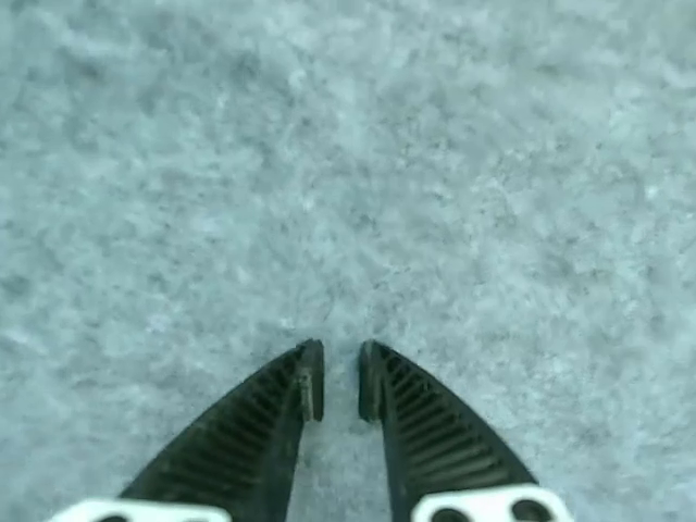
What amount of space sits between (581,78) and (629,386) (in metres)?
0.073

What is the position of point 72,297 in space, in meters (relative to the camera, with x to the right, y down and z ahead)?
(-0.067, 0.008, 0.114)

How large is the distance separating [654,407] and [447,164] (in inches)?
3.12

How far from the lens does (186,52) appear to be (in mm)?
99

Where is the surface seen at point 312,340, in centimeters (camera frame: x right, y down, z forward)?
(-1.1, 1.8, 11.5)

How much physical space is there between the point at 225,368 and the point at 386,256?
48 mm

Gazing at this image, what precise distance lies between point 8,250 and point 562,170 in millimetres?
124

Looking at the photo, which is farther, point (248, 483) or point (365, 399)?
point (365, 399)

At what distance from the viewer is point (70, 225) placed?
0.109 meters

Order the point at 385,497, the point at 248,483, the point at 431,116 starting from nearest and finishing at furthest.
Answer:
the point at 248,483, the point at 431,116, the point at 385,497

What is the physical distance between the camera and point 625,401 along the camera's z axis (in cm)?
12.1

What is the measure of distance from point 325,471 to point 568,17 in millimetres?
117

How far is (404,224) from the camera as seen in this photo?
0.109 metres

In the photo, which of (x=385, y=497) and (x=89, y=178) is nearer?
(x=89, y=178)

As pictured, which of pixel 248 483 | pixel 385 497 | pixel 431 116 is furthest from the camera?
pixel 385 497

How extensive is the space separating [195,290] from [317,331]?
3.0 cm

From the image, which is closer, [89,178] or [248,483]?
[248,483]

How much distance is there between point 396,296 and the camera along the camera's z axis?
11.4 centimetres

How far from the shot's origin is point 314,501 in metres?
0.128

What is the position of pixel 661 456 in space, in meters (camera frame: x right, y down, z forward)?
(0.076, 0.049, 0.125)

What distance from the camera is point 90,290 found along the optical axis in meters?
0.113

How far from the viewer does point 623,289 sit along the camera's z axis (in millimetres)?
113

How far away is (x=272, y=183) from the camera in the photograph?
4.18 inches
